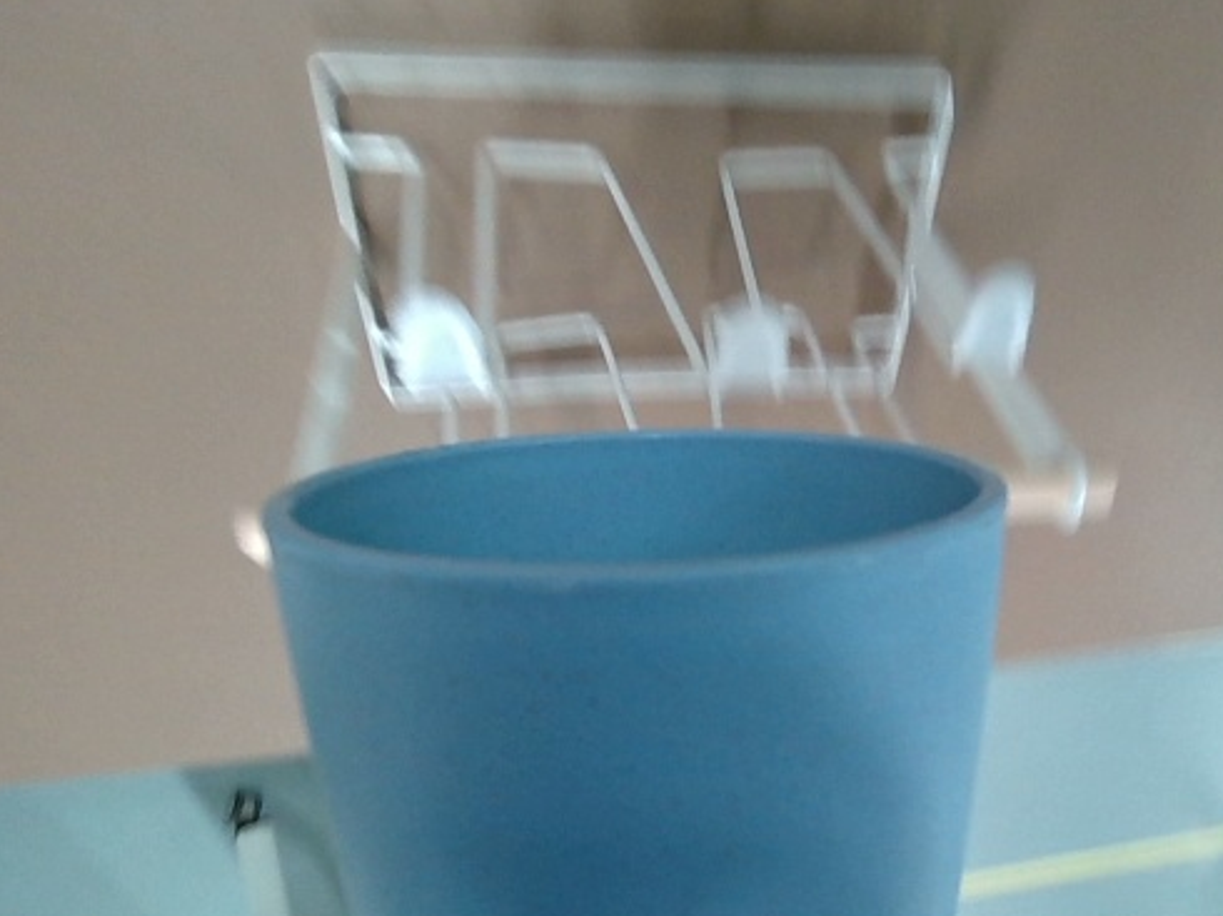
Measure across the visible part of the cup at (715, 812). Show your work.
Real size ≈ 7.0 cm
Endpoints: (330, 812), (969, 812)
Size in pixels = 969 - 330 = 639 px
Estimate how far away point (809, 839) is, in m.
0.098
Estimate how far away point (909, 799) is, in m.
0.103
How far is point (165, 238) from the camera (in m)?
0.356
